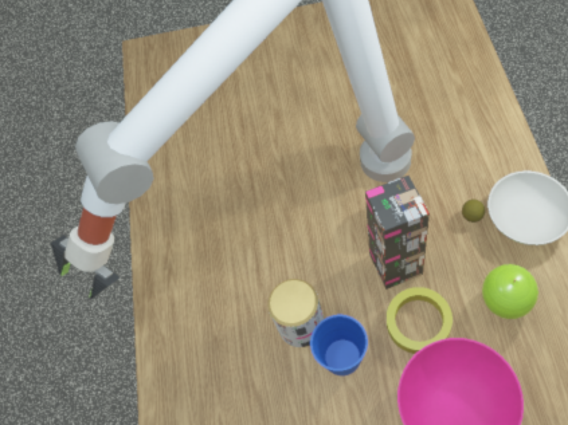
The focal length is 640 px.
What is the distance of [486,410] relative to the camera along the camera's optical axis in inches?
35.86

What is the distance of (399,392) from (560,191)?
1.454 feet

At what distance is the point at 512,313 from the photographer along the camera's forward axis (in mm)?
926

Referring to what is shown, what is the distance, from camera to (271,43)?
4.366ft

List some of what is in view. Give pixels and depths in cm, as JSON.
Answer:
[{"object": "box", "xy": [396, 231], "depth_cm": 86.1}, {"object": "cup", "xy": [339, 343], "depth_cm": 99.6}, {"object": "bowl", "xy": [461, 401], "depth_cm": 92.4}]

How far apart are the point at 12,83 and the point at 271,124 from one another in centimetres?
167.9

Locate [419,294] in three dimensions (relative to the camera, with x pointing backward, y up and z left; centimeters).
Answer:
(-99.3, -13.0, -21.6)

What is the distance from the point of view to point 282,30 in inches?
52.97

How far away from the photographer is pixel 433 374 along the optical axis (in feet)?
3.091

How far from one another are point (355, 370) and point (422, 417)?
0.122 m

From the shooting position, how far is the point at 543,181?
1051 mm

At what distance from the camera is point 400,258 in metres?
0.943

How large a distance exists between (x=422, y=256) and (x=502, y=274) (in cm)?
12.4

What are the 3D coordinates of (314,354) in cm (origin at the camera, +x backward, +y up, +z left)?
(-91.8, -20.5, -4.6)

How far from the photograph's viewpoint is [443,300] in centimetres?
98.2
